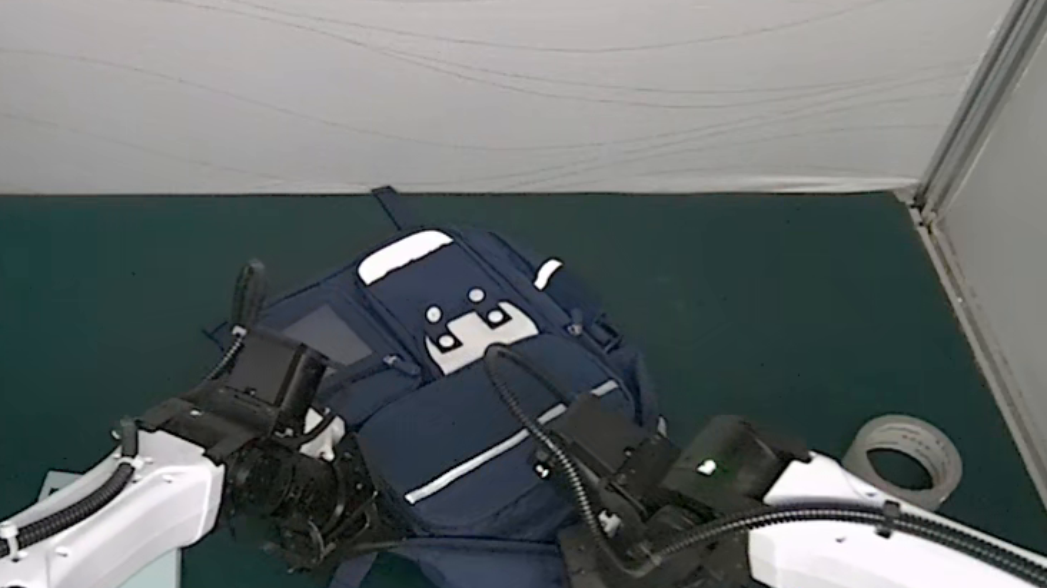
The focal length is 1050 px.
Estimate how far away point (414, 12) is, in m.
1.08
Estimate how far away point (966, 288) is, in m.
1.23
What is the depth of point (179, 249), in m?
1.20
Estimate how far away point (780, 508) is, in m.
0.55
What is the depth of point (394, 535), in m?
0.85
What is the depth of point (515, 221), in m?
1.25
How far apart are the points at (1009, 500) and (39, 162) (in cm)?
109.2
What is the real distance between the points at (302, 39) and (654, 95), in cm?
39.3
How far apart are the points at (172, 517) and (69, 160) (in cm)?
74.8
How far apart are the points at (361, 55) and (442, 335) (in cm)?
32.0
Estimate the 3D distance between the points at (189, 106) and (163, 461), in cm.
64.7
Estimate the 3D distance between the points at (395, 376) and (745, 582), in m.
0.48
